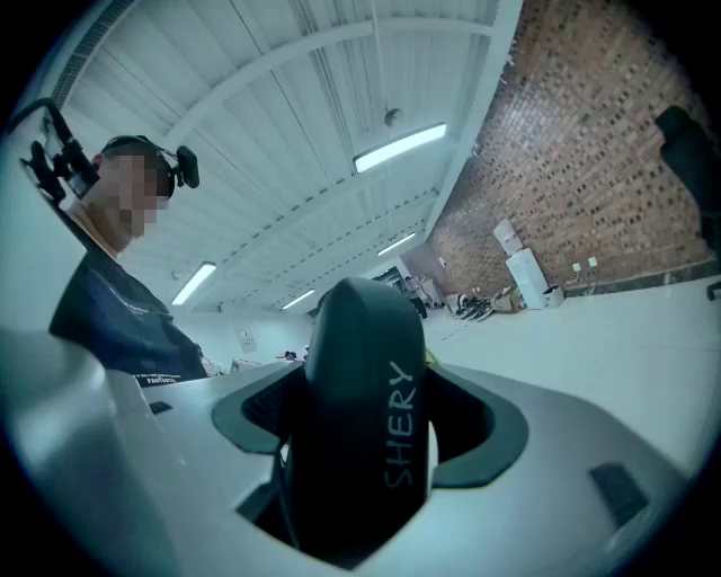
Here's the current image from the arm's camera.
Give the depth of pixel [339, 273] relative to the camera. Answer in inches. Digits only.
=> 217.9
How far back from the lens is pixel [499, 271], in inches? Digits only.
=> 107.4
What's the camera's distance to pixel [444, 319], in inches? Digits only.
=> 183.8
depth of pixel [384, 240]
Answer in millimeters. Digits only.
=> 5052
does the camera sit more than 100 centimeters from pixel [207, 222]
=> yes
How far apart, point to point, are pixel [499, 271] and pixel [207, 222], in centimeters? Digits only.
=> 471.1
